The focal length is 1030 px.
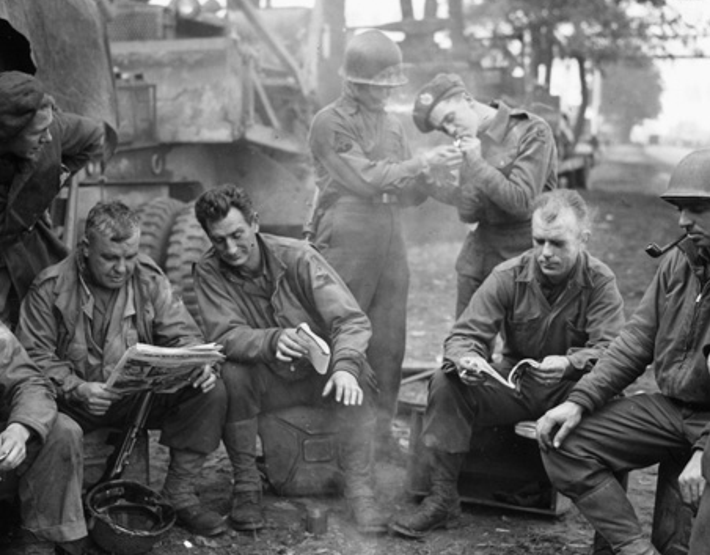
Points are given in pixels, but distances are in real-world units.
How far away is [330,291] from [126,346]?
1029 mm

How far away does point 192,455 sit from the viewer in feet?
15.5

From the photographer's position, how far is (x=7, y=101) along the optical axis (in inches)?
168

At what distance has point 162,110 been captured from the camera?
8.32m

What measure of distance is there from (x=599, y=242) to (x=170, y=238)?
8381 millimetres

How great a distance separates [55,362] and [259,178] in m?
5.07

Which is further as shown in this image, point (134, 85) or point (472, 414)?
point (134, 85)

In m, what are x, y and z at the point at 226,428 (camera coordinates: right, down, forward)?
(-0.60, 0.71, 4.82)

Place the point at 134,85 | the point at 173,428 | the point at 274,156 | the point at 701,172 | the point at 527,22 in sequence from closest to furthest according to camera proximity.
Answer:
the point at 701,172 < the point at 173,428 < the point at 134,85 < the point at 274,156 < the point at 527,22

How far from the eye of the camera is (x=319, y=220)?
19.3 feet

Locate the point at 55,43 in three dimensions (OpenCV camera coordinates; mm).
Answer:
(-1624, -1271, 5537)

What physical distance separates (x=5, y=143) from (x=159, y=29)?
15.6ft

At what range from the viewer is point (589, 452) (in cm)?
425

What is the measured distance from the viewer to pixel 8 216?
4635 mm

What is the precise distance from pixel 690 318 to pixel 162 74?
5.56 metres

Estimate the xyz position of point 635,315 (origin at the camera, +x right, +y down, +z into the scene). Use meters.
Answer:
(1.16, 0.16, 4.33)

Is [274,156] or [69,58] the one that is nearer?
[69,58]

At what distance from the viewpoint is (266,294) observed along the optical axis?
5081 millimetres

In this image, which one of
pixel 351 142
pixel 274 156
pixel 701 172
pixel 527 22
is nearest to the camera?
pixel 701 172

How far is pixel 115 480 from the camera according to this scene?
14.9 feet

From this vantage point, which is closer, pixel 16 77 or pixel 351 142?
pixel 16 77

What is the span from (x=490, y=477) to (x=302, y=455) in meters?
0.93

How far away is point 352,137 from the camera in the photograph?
5.63 metres
